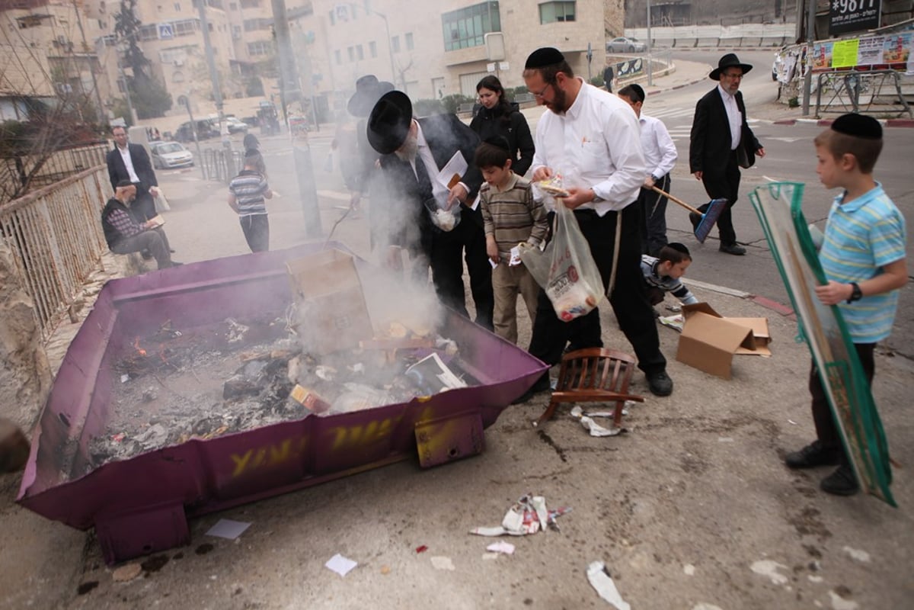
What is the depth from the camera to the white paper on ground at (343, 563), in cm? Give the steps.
Edge pixels: (329, 558), (351, 570)
Real size across the view ~ 9.8 cm
Size in pixels = sqrt((351 - 329)**2 + (570 - 558)**2) = 25 px
Focal length ~ 610 px
Distance = focal length * real size / size in pixels = 610 * 9.8 / 25 = 239.1 cm
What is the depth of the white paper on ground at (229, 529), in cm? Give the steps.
Edge pixels: (206, 534), (251, 522)
Real size across the view ~ 19.8 cm
Size in pixels = sqrt((251 - 206)**2 + (534 - 522)**2) = 47 px
Distance = focal length * real size / size in pixels = 610 * 19.8 / 47 = 257.0 cm
